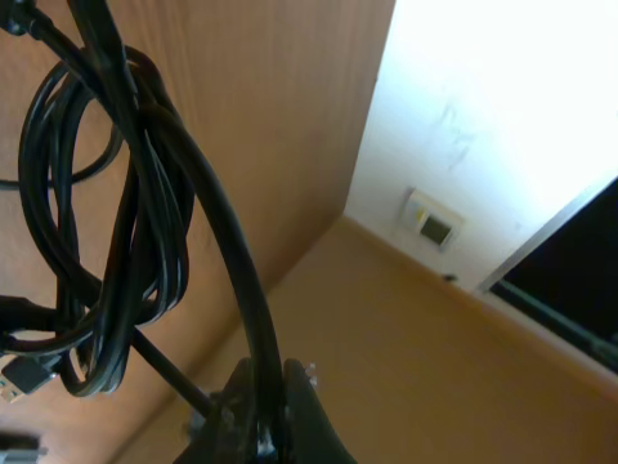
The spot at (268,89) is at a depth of 47.1 centimeters.
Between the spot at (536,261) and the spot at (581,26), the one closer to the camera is the spot at (581,26).
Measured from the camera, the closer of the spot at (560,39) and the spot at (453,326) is the spot at (560,39).
